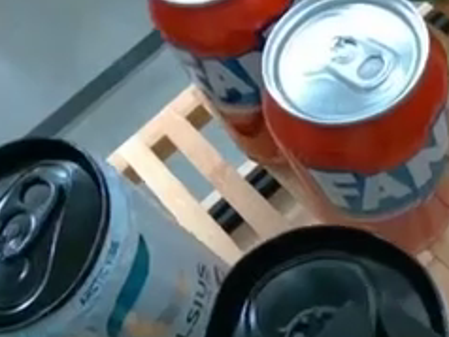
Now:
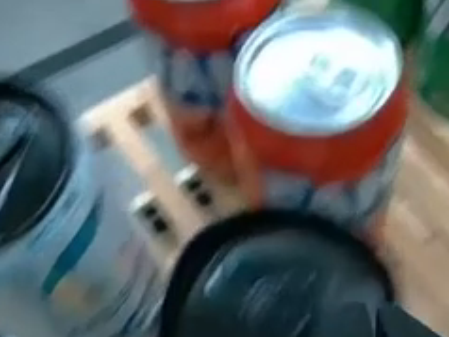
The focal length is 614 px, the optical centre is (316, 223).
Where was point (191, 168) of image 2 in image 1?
[252, 161]
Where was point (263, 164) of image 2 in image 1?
[308, 163]
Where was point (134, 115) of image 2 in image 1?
[190, 119]
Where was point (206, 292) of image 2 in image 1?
[246, 331]
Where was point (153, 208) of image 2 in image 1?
[224, 205]
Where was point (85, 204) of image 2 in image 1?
[130, 244]
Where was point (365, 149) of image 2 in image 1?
[409, 129]
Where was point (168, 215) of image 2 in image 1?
[240, 211]
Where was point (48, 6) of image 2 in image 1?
[113, 5]
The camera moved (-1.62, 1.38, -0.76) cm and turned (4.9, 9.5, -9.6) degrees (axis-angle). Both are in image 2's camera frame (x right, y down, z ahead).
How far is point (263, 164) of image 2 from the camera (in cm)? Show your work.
Match in image 1: (308, 163)
Lens distortion: small
Corrected for the turn = (308, 163) rotated by (-4.9, -9.5, 9.6) degrees = (212, 206)
Parallax in x = 212 - 263 = -51 px
Pixels from centre = 212 - 316 = -104 px
Depth = (focal length × move right - pixels from centre × move ahead) / parallax = (614 × (-1.62) - (-104) × (-0.76)) / (-51) = (-994.68 - 79.04) / (-51) = -1073.72 / (-51) = 21.1 cm
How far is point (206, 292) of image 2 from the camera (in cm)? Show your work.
Match in image 1: (246, 331)
Lens distortion: small
Corrected for the turn = (246, 331) rotated by (-4.9, -9.5, 9.6) degrees = (115, 368)
Parallax in x = 115 - 206 = -91 px
Pixels from centre = 115 - 316 = -201 px
Depth = (focal length × move right - pixels from centre × move ahead) / parallax = (614 × (-1.62) - (-201) × (-0.76)) / (-91) = (-994.68 - 152.76) / (-91) = -1147.44 / (-91) = 12.6 cm
